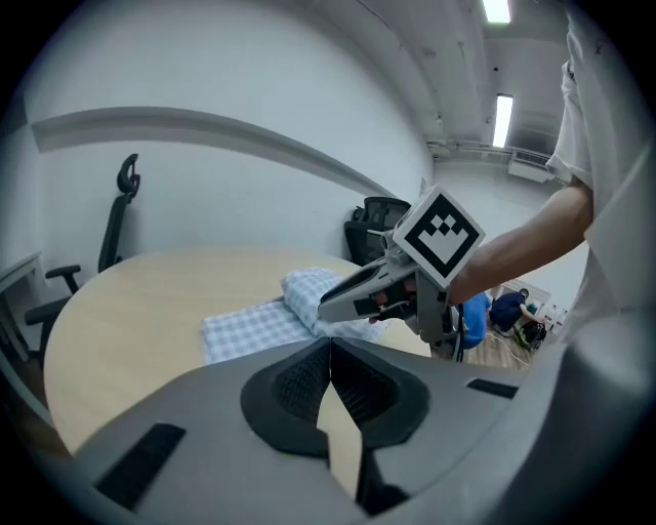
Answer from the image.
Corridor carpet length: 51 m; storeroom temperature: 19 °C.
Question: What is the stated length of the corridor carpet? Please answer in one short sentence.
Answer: The stated length of the corridor carpet is 51 m.

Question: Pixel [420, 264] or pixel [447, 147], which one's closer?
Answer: Pixel [420, 264].

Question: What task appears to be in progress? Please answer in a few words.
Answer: Folding a checkered cloth

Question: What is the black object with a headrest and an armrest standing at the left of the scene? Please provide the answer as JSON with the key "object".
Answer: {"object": "office chair"}

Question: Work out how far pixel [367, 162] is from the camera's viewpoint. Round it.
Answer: Approximately 61 inches.

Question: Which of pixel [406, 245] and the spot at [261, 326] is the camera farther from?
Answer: The spot at [261, 326].

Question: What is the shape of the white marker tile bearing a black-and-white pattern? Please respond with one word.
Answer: Square

